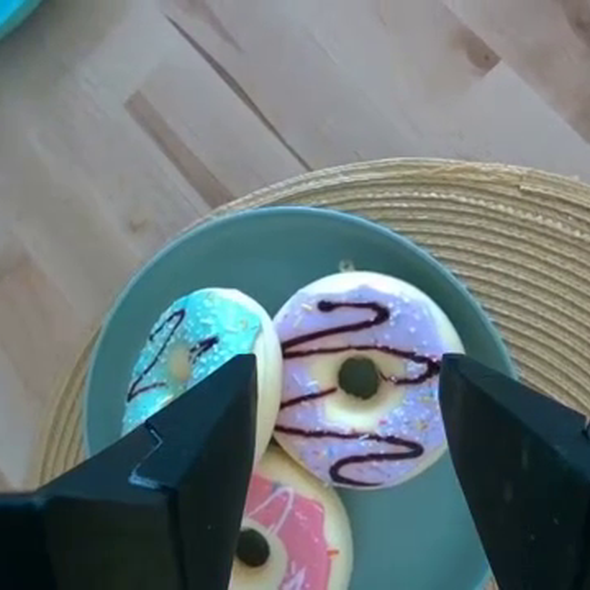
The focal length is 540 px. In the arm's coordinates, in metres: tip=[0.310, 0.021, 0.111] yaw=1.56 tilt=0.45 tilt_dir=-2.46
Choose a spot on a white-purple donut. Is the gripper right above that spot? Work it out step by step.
White-purple donut: pixel (367, 440)
Spot straight below the gripper: (410, 342)
Gap right in the picture ≈ -0.015 m
Gap up in the picture ≈ -0.037 m
Picture right, in the arm's axes = (cos(yaw), sin(yaw)) = (cos(1.56), sin(1.56)) = (0.011, 1.000)
Picture up, in the arm's axes = (-sin(yaw), cos(yaw)) = (-1.000, 0.011)
Move = gap right × picture right + gap up × picture up = -0.015 × (0.011, 1.000) + (-0.037) × (-1.000, 0.011) = (0.037, -0.015) m
Target = tip + move = (0.310, 0.021) + (0.037, -0.015) = (0.347, 0.006) m
Length of the move = √(0.037² + (-0.015)²) = 0.040 m
Lined up (within 0.02 m)? 0.040 ≥ 0.02, so no
